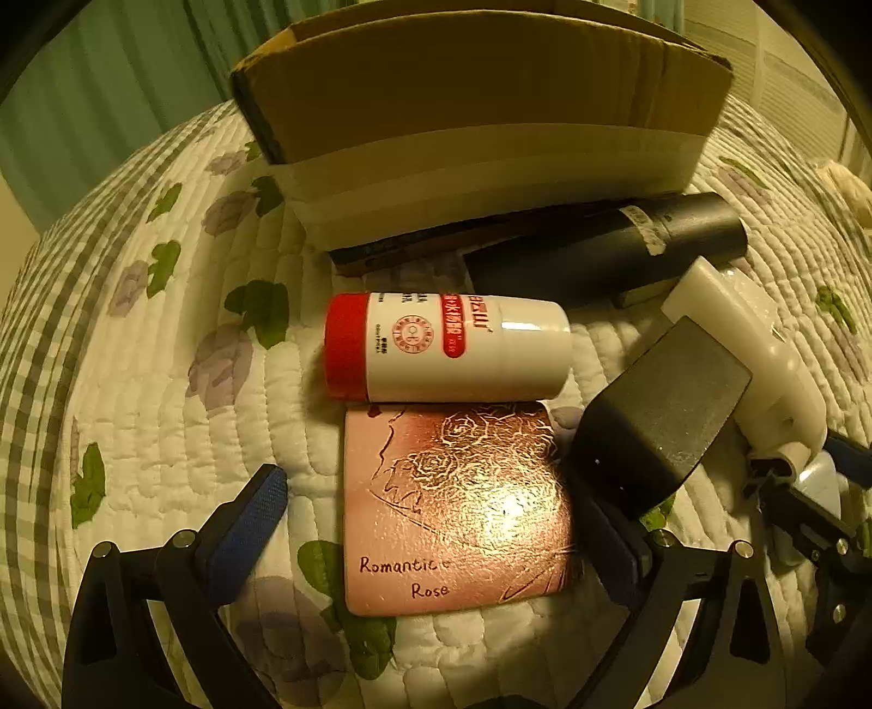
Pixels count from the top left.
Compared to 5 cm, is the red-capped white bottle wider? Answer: No.
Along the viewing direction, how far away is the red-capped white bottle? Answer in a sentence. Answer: The red-capped white bottle has a depth from the camera of 9.5 cm.
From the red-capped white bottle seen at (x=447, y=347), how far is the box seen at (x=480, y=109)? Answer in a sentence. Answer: The real-world distance between the red-capped white bottle and the box is approximately 7.9 cm.
